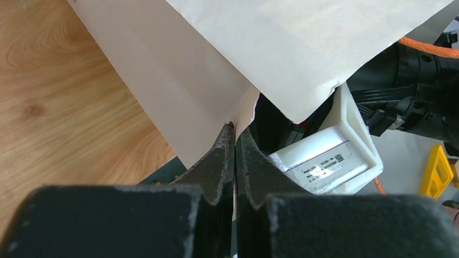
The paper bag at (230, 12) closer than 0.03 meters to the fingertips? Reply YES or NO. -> NO
